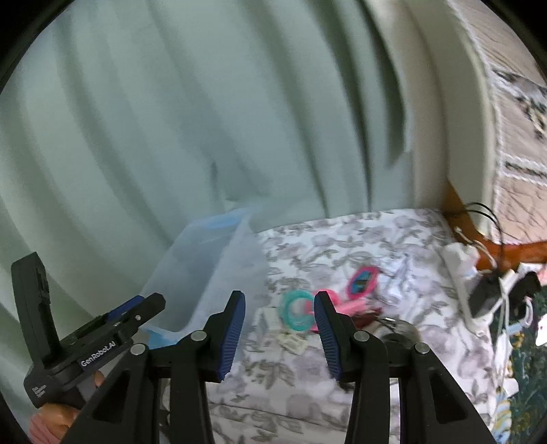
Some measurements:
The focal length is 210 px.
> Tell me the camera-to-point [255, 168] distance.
46.8cm
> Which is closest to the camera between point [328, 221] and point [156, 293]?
point [156, 293]
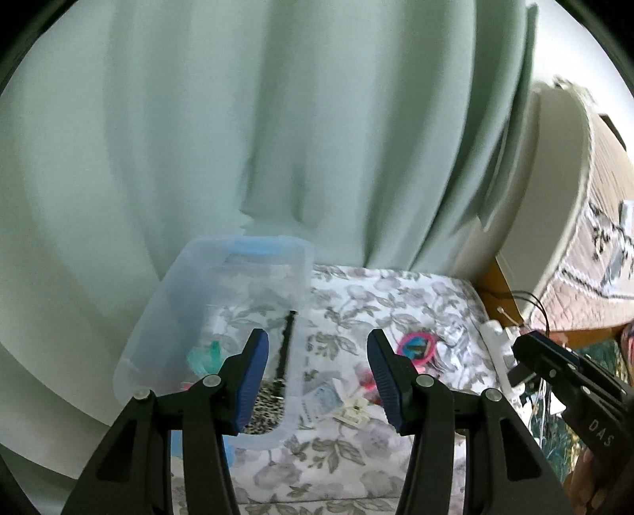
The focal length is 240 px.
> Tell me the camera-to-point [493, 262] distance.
47.6cm
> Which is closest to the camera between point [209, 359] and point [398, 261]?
point [209, 359]
